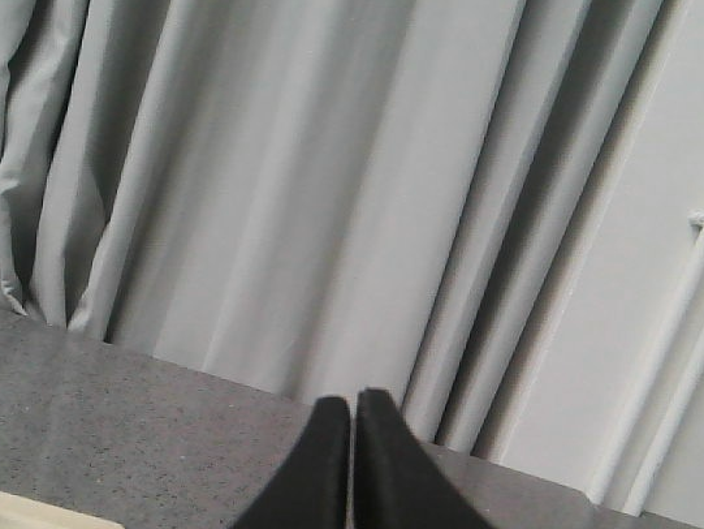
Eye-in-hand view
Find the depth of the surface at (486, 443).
Maybe 30.4 in.

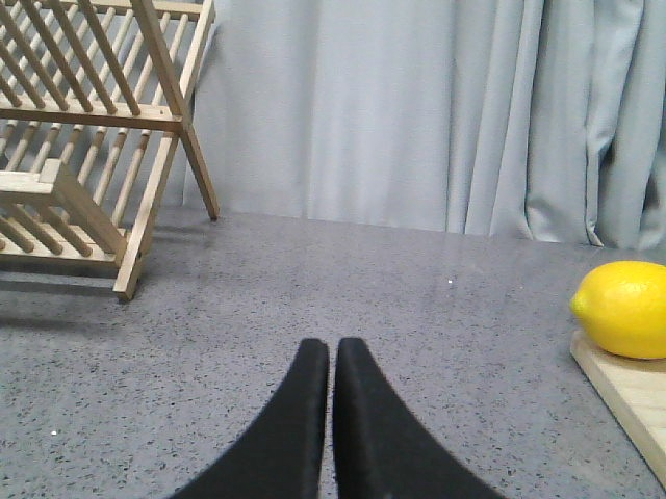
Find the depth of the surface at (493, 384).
Maybe 13.3 in.

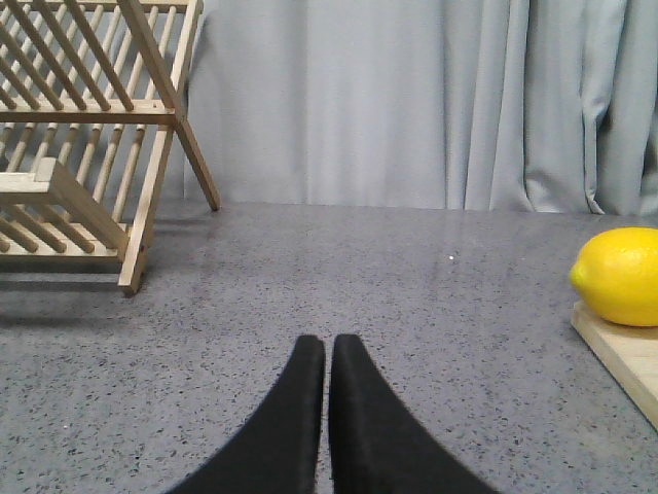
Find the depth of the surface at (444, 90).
Maybe 26.8 in.

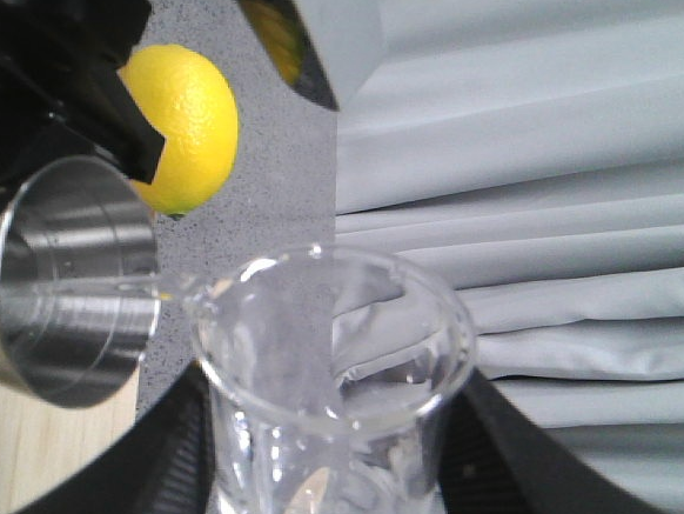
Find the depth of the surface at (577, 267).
Maybe 22.1 in.

